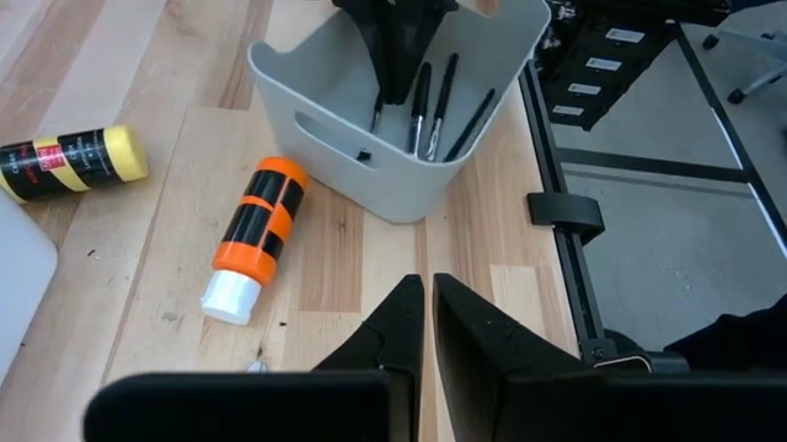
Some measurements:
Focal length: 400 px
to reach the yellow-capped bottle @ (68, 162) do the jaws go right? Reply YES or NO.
NO.

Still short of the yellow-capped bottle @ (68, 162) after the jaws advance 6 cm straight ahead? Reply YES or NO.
YES.

